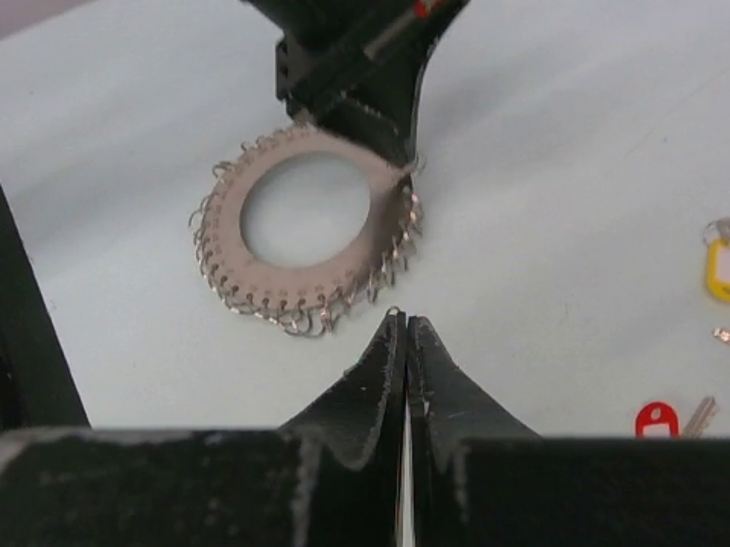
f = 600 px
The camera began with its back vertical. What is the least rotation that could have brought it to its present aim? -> 57 deg
